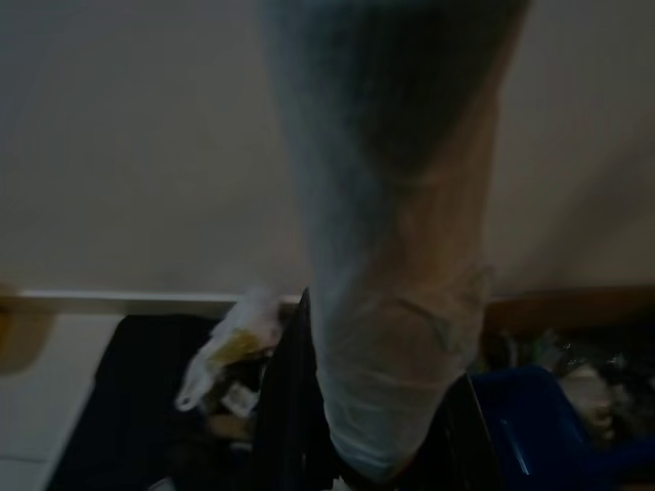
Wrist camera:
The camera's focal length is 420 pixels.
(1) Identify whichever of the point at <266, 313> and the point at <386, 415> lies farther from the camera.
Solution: the point at <266, 313>
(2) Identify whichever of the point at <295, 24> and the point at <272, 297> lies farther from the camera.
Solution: the point at <272, 297>
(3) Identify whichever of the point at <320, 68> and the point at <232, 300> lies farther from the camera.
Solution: the point at <232, 300>
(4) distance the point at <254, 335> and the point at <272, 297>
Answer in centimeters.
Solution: 9.9 cm
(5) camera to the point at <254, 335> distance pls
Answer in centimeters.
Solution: 77.4 cm
